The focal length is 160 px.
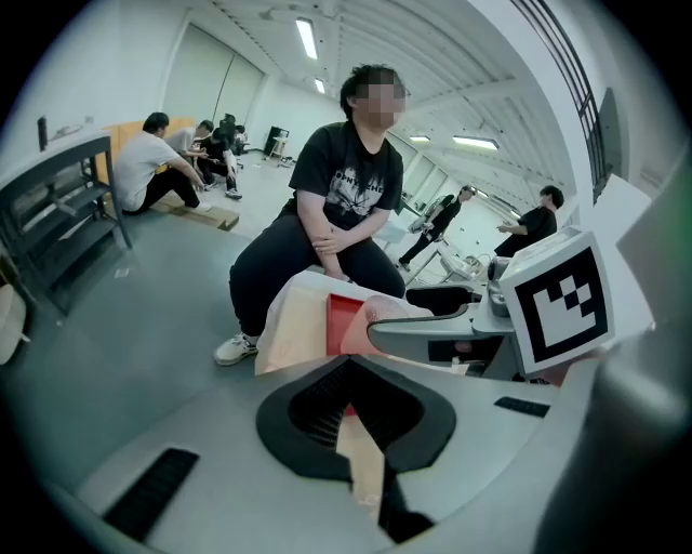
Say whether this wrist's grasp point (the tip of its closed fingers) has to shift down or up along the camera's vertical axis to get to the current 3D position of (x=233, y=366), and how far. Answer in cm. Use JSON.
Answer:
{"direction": "down", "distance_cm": 35.9}

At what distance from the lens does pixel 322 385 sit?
74 mm

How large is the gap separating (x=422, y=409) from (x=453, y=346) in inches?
2.81

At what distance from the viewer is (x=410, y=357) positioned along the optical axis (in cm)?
12.2

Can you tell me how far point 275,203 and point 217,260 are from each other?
169.3cm

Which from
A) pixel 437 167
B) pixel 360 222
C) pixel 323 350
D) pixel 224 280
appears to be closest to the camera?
pixel 323 350

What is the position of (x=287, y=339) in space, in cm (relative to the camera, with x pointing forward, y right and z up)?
(21.8, -8.6, -9.1)

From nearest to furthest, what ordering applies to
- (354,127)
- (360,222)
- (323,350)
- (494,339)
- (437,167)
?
(494,339), (323,350), (354,127), (360,222), (437,167)

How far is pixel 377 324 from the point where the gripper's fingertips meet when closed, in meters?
0.037

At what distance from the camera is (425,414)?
0.045 meters

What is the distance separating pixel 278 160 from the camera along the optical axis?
4.044 metres

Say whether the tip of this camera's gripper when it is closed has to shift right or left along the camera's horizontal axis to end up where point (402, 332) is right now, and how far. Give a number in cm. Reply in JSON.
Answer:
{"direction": "right", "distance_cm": 3.5}

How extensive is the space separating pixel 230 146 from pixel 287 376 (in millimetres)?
3168

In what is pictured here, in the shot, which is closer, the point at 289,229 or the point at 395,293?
the point at 289,229

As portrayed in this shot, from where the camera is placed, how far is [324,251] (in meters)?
0.591

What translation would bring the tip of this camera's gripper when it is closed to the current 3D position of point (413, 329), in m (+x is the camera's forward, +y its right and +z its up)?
(0.006, 0.043, 0.012)

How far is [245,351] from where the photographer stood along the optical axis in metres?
0.619

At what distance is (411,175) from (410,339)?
20.810 feet

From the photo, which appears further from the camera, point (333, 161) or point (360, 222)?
point (360, 222)

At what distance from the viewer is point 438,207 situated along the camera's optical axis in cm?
213.9

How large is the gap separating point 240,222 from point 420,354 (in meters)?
2.141

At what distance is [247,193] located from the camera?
2.169 metres

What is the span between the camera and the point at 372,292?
387mm

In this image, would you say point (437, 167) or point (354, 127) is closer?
point (354, 127)

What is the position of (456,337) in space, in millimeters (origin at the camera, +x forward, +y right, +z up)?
(97, 76, -42)

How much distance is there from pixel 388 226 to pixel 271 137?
4.742 m

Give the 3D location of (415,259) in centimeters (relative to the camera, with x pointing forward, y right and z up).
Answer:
(301.6, 132.9, 32.6)
